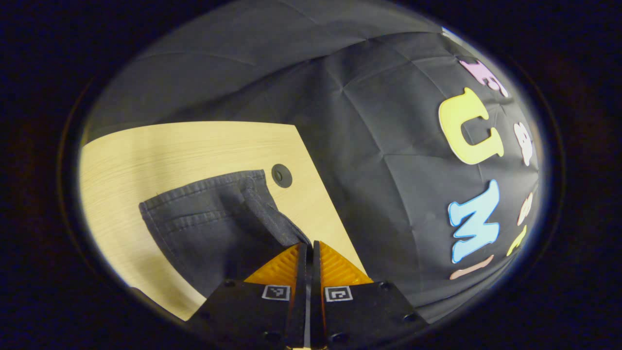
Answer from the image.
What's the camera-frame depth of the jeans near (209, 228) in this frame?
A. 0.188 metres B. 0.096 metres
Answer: A
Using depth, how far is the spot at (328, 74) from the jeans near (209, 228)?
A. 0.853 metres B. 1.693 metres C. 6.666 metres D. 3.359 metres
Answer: A
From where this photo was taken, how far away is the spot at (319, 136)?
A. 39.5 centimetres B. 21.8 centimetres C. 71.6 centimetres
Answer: C
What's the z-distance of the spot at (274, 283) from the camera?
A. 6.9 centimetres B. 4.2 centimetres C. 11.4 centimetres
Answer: A
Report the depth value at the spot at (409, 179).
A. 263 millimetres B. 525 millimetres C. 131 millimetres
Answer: B
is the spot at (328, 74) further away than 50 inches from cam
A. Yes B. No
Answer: B
